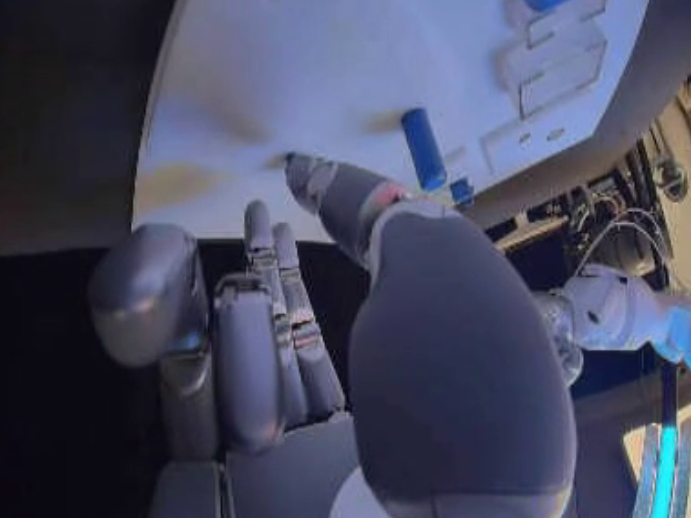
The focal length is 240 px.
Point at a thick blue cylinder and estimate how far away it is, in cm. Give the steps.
Pixel: (429, 163)
Edge pixels: (412, 109), (436, 188)
Span in pixels = sqrt((436 - 412)^2 + (188 - 109)^2) = 83 px
True span: about 4.0 cm
Distance from the camera = focal length * true span / span in pixels = 240 * 4.0 / 83 = 11.6 cm
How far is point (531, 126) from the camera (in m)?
0.173
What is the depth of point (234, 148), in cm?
11.8
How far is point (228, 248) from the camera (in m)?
0.240
